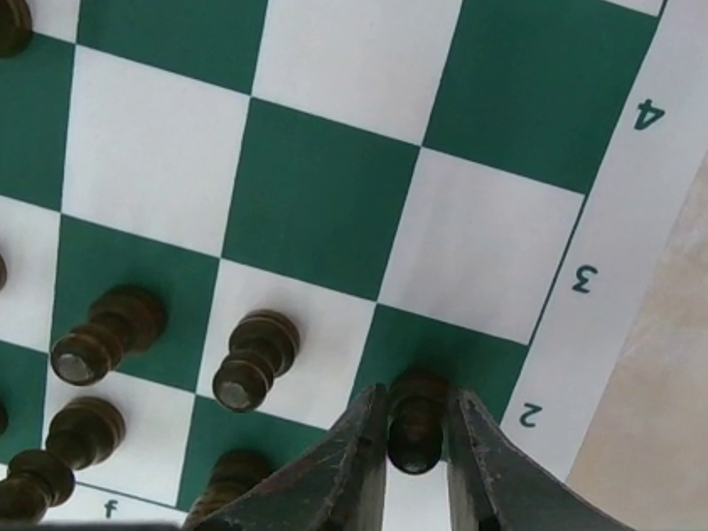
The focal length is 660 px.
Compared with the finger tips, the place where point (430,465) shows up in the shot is lower.
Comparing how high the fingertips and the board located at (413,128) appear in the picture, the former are lower.
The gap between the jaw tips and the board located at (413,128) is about 6 centimeters.
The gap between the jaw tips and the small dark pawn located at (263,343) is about 4 centimeters.
